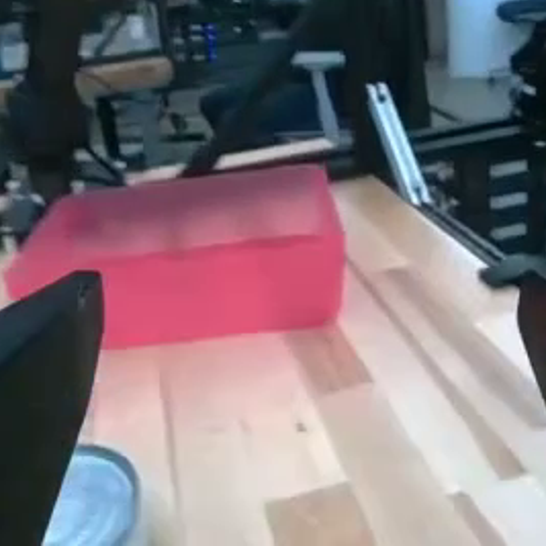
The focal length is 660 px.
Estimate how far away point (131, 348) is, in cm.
49.2
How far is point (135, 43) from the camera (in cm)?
215.7
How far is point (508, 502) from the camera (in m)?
0.318
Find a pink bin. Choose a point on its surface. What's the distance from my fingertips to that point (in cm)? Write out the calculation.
Where the fingertips would meet: at (323, 300), depth ≈ 11.0 cm
Pink bin: at (209, 219), depth ≈ 63.0 cm
Ahead = object depth − fingertip depth = 63.0 − 11.0 = 52.0 cm
Right of the fingertips ≈ -6.0 cm
Down from the fingertips ≈ 1.5 cm
Total distance = √(ahead² + right² + down²) = √(52.0² + (-6.0)² + 1.5²) = 52.4 cm
